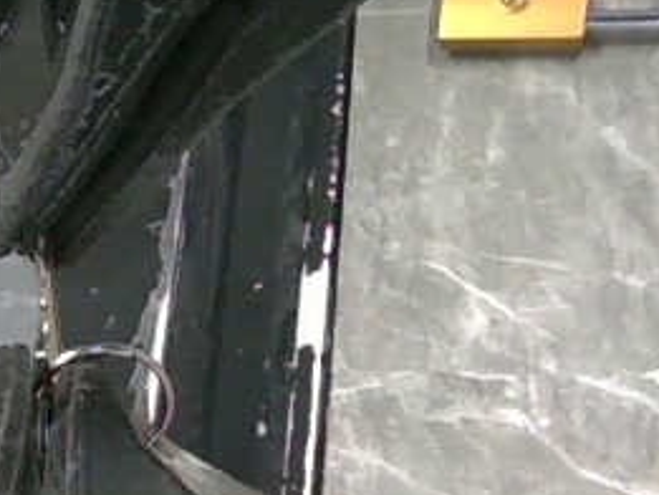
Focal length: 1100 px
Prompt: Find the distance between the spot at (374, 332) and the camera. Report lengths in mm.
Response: ~403mm.

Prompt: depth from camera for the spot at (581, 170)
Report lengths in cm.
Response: ~40.5cm.

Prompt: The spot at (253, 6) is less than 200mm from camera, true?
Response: Yep.

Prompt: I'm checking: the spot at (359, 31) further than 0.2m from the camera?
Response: Yep.

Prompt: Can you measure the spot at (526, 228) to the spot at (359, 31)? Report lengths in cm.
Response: ~10.6cm.

